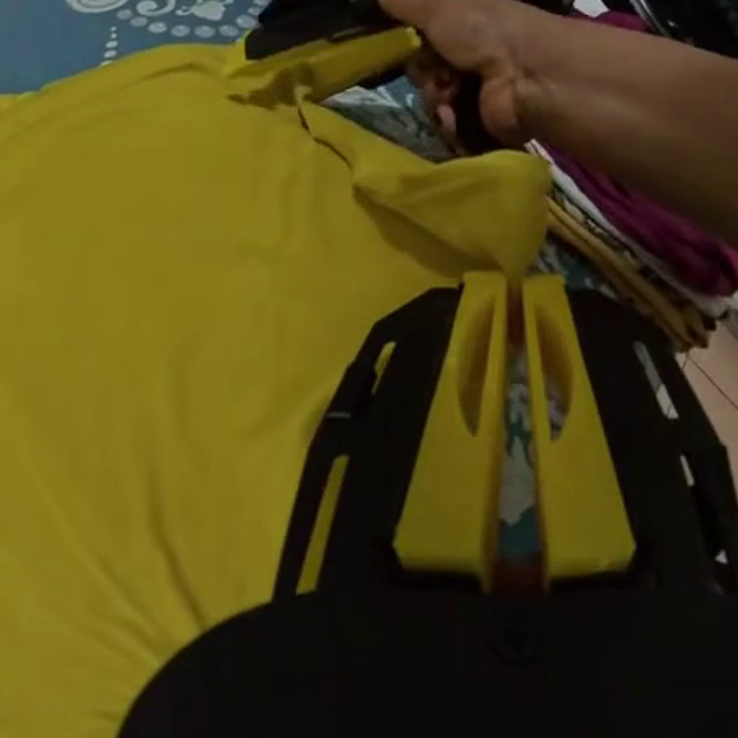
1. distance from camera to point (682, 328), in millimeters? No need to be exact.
~485 millimetres
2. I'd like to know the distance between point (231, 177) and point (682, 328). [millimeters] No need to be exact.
~559 millimetres
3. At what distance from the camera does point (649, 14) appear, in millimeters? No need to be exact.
~661 millimetres
